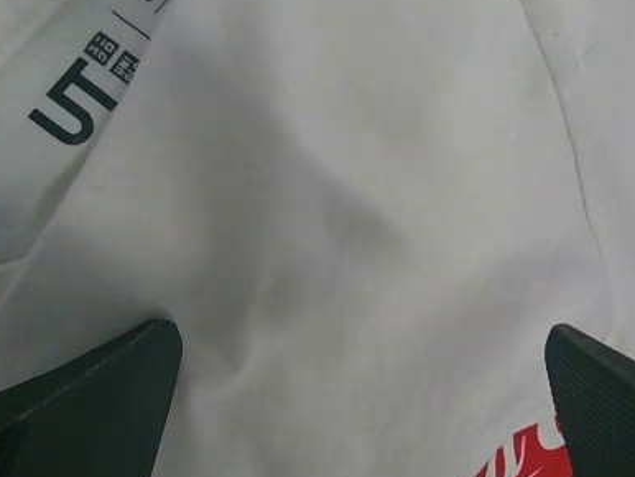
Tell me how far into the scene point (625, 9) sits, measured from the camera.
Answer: 0.189 m
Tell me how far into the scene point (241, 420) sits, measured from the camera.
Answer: 0.165 m
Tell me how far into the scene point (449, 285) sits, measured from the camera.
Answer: 0.192 m
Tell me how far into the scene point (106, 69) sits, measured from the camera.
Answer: 0.124 m
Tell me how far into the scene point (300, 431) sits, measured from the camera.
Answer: 0.175 m
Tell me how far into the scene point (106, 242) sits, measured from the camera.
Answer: 0.132 m
